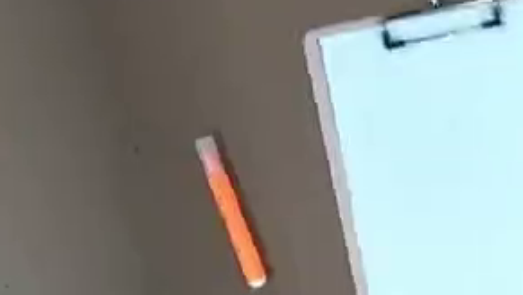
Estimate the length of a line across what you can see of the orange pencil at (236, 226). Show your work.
Physical span: about 13.4 cm
Edges: (202, 137), (260, 286)
Span in the image = sqrt((260 - 202)^2 + (286 - 137)^2) = 160 px
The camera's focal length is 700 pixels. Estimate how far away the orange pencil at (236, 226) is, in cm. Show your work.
Depth = focal length * physical span / span in the image = 700 * 13.4 / 160 = 58.6 cm
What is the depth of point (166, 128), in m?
0.584
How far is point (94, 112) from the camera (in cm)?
58.6
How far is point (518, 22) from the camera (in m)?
0.558
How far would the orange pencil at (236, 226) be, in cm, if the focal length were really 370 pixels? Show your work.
Depth = focal length * physical span / span in the image = 370 * 13.4 / 160 = 31.0 cm
